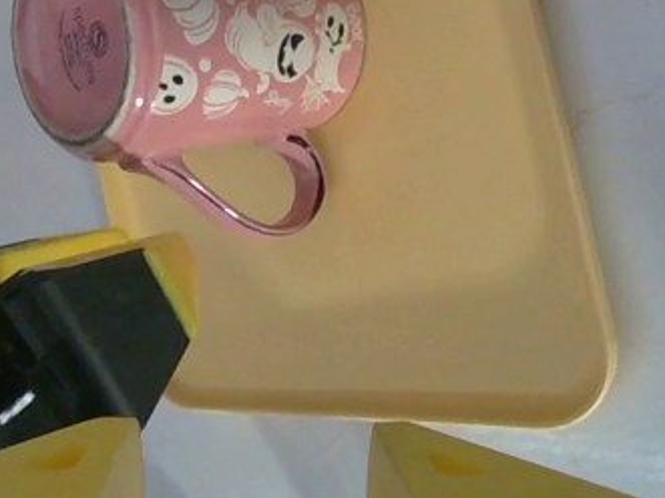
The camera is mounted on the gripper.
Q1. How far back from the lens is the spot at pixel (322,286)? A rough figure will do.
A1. 14 in

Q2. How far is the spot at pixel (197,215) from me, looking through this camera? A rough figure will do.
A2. 16 in

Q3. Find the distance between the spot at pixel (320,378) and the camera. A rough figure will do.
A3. 15 in

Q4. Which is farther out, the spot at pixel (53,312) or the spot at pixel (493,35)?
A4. the spot at pixel (493,35)

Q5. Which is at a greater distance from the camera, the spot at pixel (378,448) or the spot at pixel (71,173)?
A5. the spot at pixel (71,173)

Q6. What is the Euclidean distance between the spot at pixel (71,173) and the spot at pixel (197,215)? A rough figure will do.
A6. 5 in

